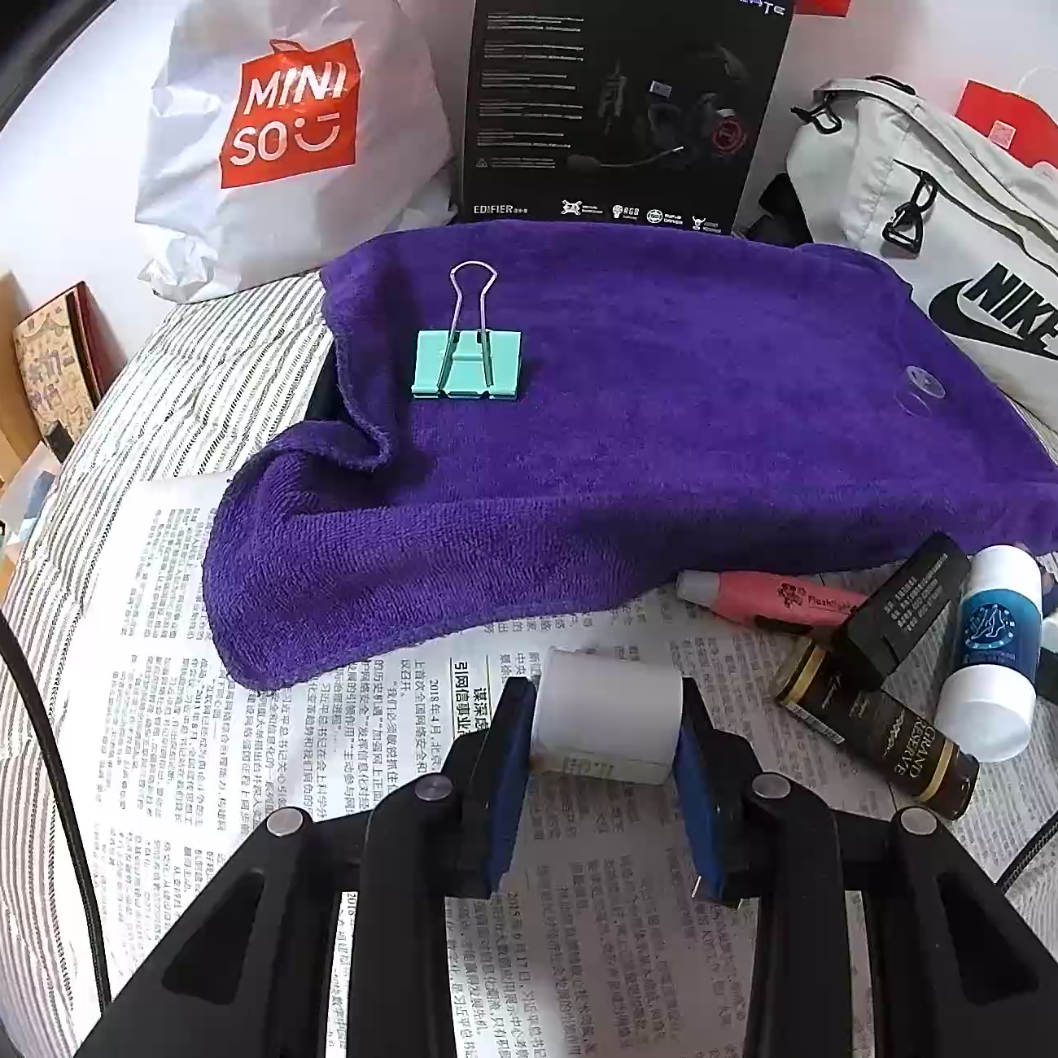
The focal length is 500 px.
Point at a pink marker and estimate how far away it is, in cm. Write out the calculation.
Pixel: (762, 601)
Endpoints: (766, 629), (773, 575)
Size in pixels = sqrt((773 - 766)^2 + (629 - 575)^2) = 54 px
Real size ≈ 1.6 cm
Distance = focal length * real size / size in pixels = 500 * 1.6 / 54 = 14.8 cm
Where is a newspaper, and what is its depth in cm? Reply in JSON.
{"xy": [596, 949], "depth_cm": 9.2}
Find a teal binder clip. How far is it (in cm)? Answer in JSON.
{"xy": [455, 361], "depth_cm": 17.5}
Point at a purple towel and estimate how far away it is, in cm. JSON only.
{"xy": [718, 405], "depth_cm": 19.9}
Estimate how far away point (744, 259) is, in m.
0.254
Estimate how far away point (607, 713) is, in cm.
9.8
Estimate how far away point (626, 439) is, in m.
0.180
